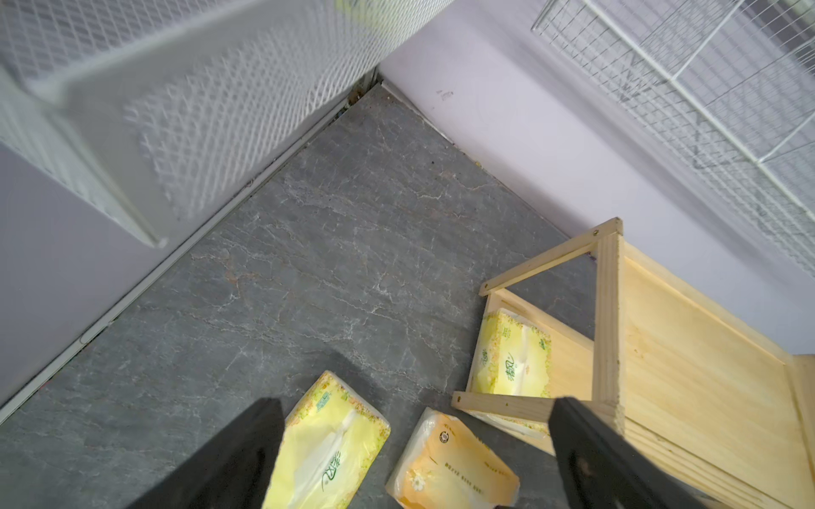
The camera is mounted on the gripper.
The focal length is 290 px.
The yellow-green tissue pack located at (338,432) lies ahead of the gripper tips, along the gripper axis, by 11.9 cm.
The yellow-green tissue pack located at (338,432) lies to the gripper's left.
